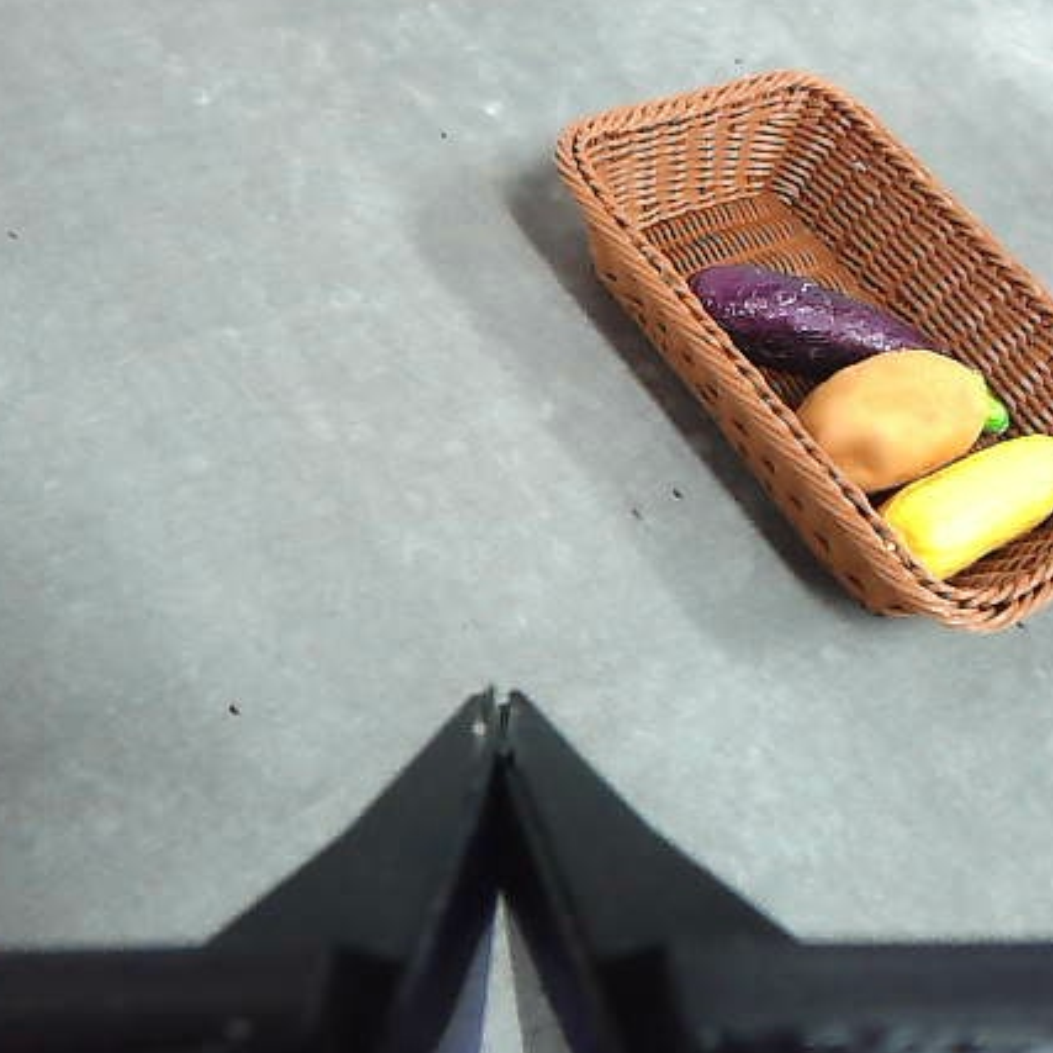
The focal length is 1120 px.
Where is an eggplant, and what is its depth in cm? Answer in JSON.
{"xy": [800, 316], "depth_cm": 51.6}
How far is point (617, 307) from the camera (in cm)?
55.2
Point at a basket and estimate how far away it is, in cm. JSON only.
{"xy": [676, 168], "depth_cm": 57.8}
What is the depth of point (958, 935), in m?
0.412
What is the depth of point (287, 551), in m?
0.433
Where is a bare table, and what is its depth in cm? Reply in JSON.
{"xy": [136, 353], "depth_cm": 46.9}
